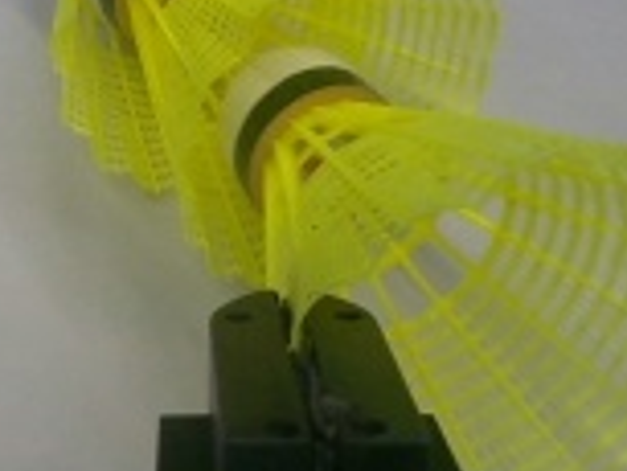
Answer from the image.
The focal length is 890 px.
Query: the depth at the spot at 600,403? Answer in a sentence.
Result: The spot at 600,403 has a depth from the camera of 15.6 cm.
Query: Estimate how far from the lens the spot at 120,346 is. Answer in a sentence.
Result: From where the picture was taken, the spot at 120,346 is about 15.3 cm away.
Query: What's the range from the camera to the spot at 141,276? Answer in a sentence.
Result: The distance from the camera to the spot at 141,276 is 16.3 cm.
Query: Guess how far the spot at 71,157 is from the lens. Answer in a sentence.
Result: The camera's distance to the spot at 71,157 comes out to 17.8 cm.
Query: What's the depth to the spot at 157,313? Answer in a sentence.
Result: Looking through the camera, the spot at 157,313 is about 15.8 cm away.
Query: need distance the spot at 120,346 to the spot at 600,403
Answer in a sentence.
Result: The distance separating the spot at 120,346 and the spot at 600,403 is roughly 8.3 cm.
